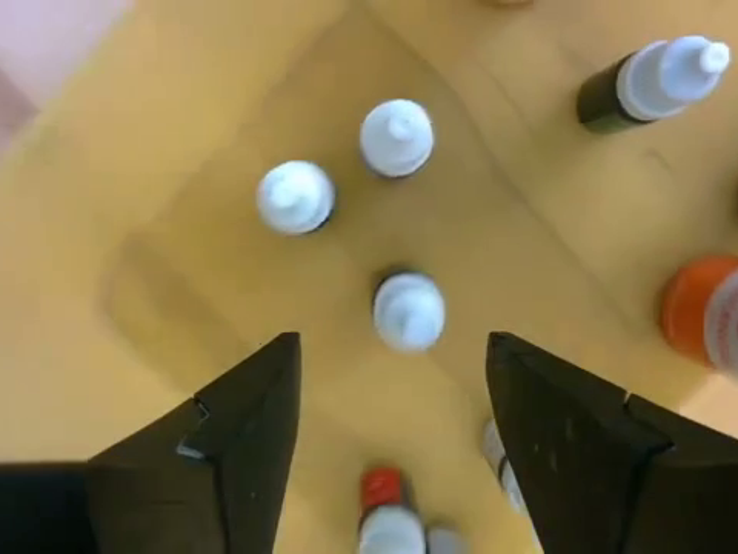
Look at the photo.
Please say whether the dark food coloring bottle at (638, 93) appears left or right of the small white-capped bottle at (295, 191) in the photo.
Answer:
Right.
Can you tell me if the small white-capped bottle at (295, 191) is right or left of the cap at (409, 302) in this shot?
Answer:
Left.
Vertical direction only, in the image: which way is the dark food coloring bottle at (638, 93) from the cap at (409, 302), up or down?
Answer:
Up.
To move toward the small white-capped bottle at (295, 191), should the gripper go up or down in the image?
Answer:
Up.
